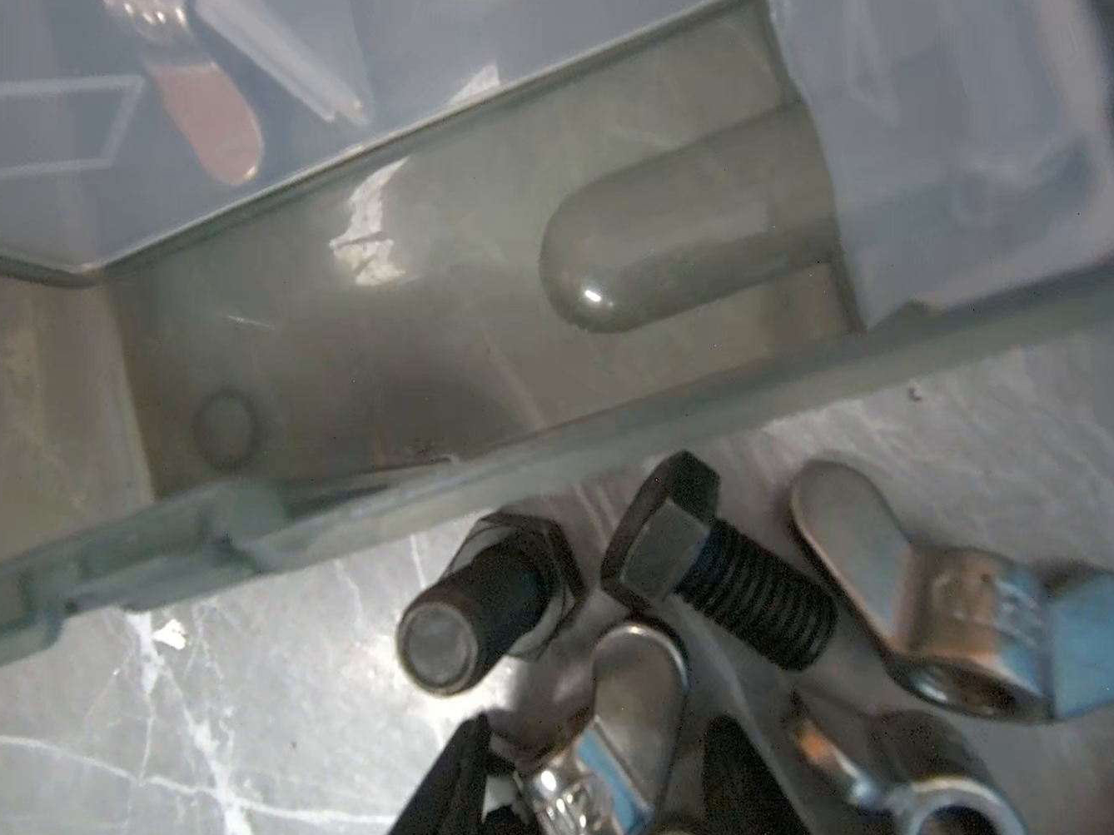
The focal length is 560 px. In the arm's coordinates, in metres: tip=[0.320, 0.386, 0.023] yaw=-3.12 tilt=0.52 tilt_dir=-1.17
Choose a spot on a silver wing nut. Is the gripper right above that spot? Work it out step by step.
Silver wing nut: at (613, 757)
Spot straight below the gripper: (591, 747)
Error right in the image ≈ 0.004 m
Error up in the image ≈ 0.002 m
Image right, in the arm's axes = (cos(yaw), sin(yaw)) = (cos(-3.12), sin(-3.12)) = (-1.000, -0.022)
Image up, in the arm's axes = (-sin(yaw), cos(yaw)) = (0.022, -1.000)
Move = error right * image right + error up * image up = 0.004 * (-1.000, -0.022) + 0.002 * (0.022, -1.000) = (-0.004, -0.002) m
Goal = tip + move = (0.320, 0.386) + (-0.004, -0.002) = (0.316, 0.384) m
Distance to move = sqrt((-0.004)^2 + (-0.002)^2) = 0.004 m
Lined up (within 0.02 m)? 0.004 < 0.02, so yes
